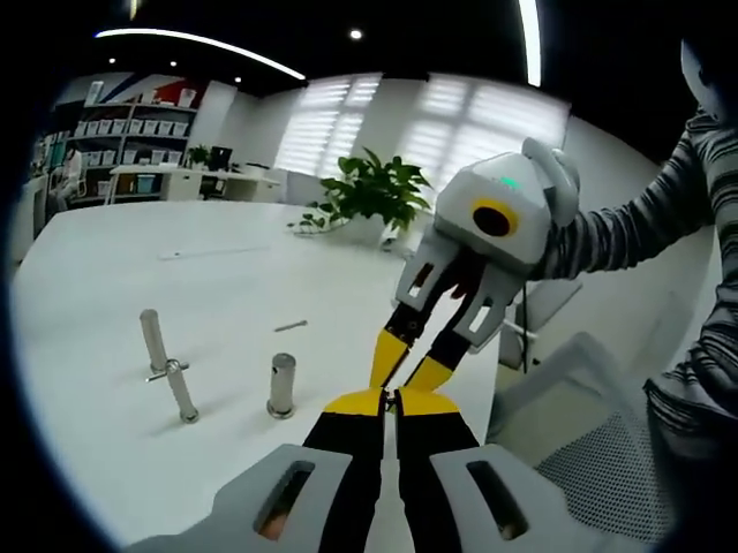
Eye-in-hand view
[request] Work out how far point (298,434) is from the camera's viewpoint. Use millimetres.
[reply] Roughly 174 millimetres from the viewpoint.
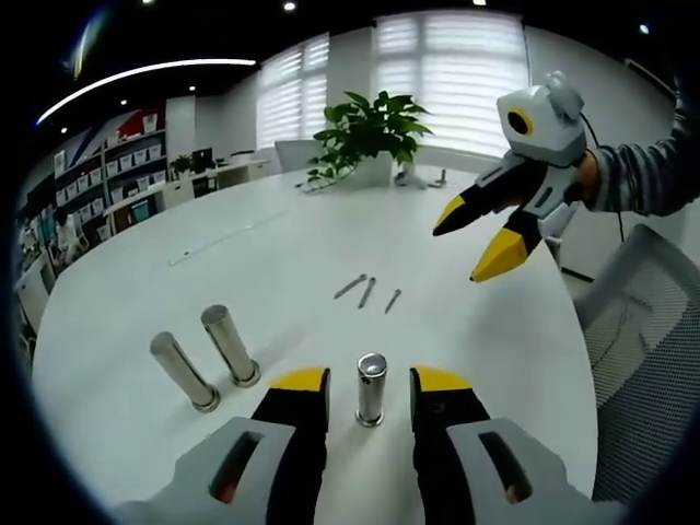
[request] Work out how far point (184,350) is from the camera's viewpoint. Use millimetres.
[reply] Roughly 159 millimetres from the viewpoint.
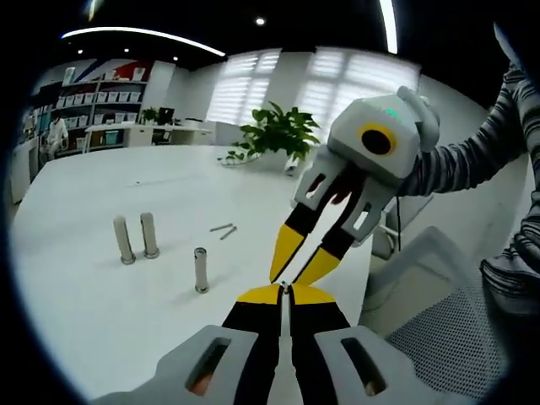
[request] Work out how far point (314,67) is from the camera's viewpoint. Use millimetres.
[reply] Roughly 2219 millimetres from the viewpoint.
